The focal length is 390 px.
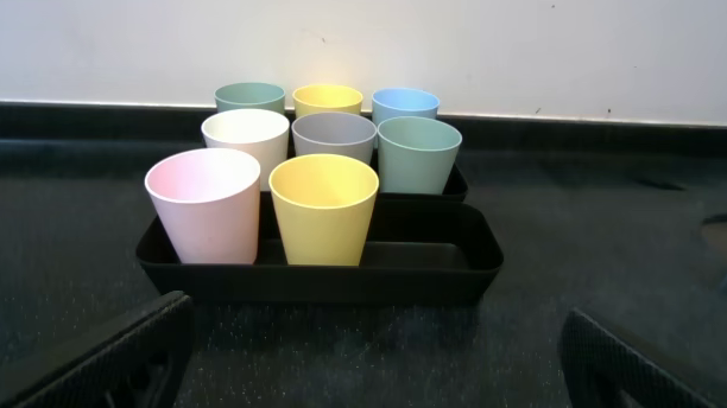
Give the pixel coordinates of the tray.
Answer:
[443, 266]

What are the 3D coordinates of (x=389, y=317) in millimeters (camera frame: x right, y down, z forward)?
(19, 83, 282)

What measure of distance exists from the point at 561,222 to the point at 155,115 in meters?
0.484

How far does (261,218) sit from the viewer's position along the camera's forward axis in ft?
1.089

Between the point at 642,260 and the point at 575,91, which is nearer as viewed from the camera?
the point at 642,260

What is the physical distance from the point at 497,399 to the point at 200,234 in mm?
214

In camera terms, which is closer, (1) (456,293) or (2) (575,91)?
(1) (456,293)

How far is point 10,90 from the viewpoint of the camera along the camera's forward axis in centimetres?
44.9

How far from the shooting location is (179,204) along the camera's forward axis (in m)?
0.234

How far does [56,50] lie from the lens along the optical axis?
16.84 inches

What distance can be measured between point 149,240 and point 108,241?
0.093 metres

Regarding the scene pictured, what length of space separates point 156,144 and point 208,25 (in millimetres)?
162

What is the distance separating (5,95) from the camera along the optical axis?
45.1 centimetres

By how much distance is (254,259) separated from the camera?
0.313 meters

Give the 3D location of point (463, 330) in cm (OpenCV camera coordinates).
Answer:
(7.2, 9.1, 27.6)

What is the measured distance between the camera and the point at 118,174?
1.375 feet

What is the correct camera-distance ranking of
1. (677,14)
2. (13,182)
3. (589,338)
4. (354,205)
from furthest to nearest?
(677,14) → (13,182) → (354,205) → (589,338)

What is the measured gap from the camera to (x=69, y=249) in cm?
31.8
